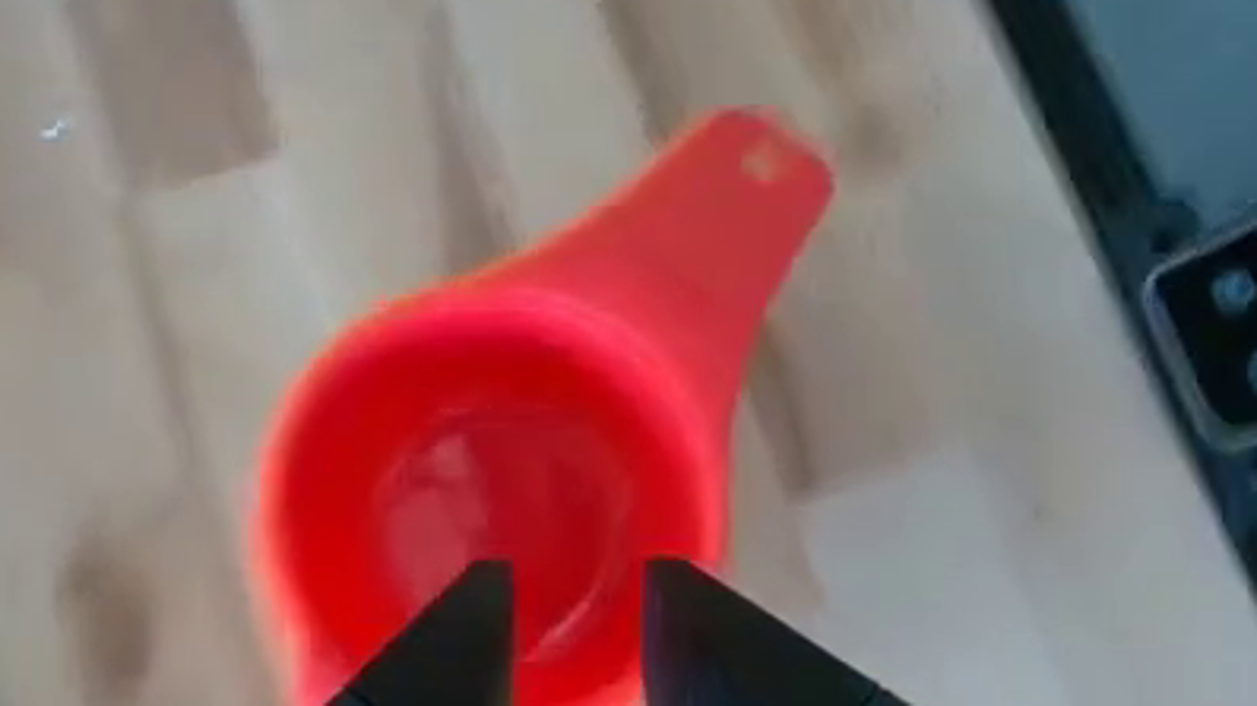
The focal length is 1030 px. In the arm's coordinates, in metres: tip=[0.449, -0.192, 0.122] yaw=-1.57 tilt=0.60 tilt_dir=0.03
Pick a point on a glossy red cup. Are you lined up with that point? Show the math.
Glossy red cup: pixel (505, 514)
Spot straight below the gripper: (561, 645)
Error right in the picture ≈ -0.011 m
Error up in the picture ≈ 0.027 m
Picture right, in the arm's axes = (cos(yaw), sin(yaw)) = (cos(-1.57), sin(-1.57)) = (0.001, -1.000)
Picture up, in the arm's axes = (-sin(yaw), cos(yaw)) = (1.000, 0.001)
Move = error right × picture right + error up × picture up = -0.011 × (0.001, -1.000) + 0.027 × (1.000, 0.001) = (0.027, 0.011) m
Target = tip + move = (0.449, -0.192) + (0.027, 0.011) = (0.476, -0.181) m
Length of the move = √(0.027² + 0.011²) = 0.029 m
Lined up (within 0.02 m)? 0.029 ≥ 0.02, so no
